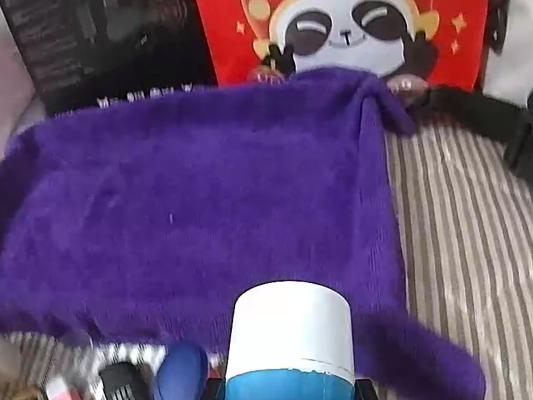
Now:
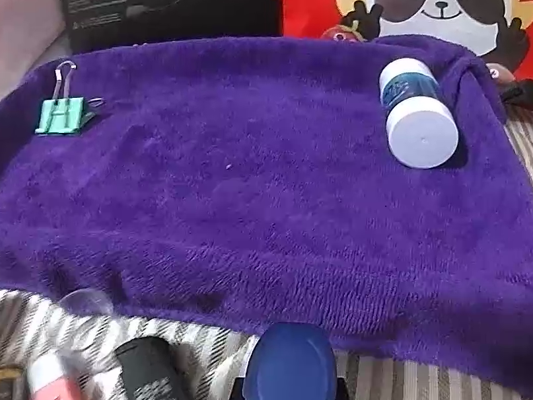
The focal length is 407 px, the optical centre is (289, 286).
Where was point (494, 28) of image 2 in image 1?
[399, 44]
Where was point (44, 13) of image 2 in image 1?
[15, 79]
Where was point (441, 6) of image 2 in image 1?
[345, 35]
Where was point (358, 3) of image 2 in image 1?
[272, 46]
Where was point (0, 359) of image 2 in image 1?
[26, 382]
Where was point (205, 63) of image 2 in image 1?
[153, 117]
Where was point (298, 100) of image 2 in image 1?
[229, 144]
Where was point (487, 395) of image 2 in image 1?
hidden
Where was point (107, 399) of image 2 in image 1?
out of view
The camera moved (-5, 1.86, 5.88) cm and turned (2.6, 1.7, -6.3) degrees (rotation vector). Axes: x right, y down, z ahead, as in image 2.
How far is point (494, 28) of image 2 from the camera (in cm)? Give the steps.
Match in image 1: (399, 44)
Lens distortion: too large to triangulate
Depth by eye: about 22.2 cm
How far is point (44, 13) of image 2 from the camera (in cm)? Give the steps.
Match in image 1: (15, 79)
Lens distortion: too large to triangulate
Depth by eye: about 27.0 cm
